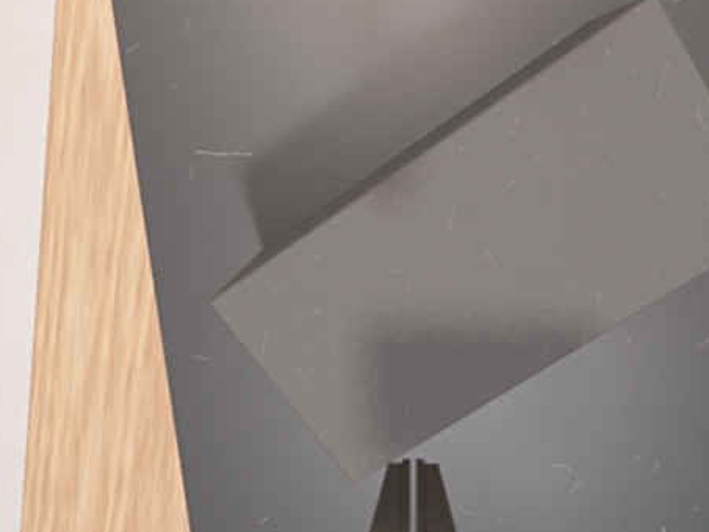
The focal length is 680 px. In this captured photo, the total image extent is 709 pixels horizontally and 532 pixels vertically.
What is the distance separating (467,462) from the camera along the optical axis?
1.012ft

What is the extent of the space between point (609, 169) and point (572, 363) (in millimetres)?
121

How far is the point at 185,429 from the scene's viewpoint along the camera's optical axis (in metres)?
0.317

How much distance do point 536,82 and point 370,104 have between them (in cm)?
9.4

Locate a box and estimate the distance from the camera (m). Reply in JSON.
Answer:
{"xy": [501, 241], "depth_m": 0.205}

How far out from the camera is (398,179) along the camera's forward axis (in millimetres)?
203

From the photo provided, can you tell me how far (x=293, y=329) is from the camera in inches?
8.57

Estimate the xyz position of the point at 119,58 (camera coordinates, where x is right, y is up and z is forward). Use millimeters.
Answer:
(-92, 81, 280)

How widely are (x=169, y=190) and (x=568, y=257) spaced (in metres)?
0.168

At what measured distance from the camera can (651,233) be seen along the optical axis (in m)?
0.200

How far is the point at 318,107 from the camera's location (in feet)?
0.909

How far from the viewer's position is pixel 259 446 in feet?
1.037

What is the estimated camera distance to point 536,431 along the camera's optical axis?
302mm

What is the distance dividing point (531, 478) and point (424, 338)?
0.438 ft

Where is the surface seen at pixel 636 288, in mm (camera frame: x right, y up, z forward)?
(86, -7, 204)
